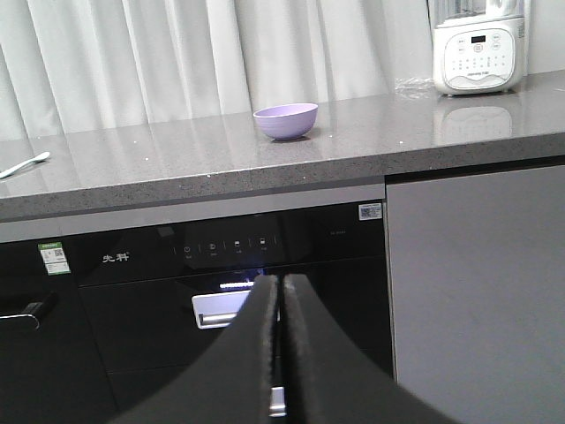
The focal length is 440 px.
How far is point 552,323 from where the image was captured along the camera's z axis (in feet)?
2.773

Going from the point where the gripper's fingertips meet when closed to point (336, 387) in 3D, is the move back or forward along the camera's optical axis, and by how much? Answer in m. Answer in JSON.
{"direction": "back", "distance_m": 0.052}

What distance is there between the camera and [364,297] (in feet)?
2.779

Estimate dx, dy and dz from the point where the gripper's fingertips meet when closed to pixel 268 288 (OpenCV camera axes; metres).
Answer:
(-0.003, -0.008, -0.014)

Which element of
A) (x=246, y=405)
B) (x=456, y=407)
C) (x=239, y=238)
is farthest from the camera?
(x=456, y=407)

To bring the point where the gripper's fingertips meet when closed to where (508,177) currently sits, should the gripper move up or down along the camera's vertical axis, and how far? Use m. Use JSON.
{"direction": "up", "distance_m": 0.066}

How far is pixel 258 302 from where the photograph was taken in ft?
0.325

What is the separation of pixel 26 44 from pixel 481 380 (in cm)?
146.9

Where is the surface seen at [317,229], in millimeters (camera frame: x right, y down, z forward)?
(63, 54, 798)

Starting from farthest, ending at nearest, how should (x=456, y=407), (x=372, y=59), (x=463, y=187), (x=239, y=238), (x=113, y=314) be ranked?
(x=372, y=59) → (x=456, y=407) → (x=113, y=314) → (x=239, y=238) → (x=463, y=187)

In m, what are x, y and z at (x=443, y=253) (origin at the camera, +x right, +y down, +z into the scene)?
(0.290, 0.097, 0.800)

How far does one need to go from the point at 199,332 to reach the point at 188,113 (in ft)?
2.414

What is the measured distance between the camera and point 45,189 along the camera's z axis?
79.0 cm

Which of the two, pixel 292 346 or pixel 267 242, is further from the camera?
pixel 267 242

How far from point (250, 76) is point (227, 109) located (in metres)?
0.123

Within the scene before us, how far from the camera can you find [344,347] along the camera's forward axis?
0.083 m

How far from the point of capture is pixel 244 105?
1.348 meters

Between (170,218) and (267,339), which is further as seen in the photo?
(170,218)

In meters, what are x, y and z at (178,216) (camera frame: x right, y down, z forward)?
(-0.187, 0.031, 0.793)

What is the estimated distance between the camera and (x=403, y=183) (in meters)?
0.768

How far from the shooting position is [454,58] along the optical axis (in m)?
1.043

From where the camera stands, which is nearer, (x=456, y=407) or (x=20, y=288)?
(x=20, y=288)

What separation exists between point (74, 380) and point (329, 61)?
3.439ft

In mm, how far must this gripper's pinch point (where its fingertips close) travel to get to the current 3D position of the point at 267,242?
692

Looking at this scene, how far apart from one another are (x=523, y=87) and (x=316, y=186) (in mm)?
678

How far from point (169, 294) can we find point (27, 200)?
302mm

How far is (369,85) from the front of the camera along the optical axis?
4.329 feet
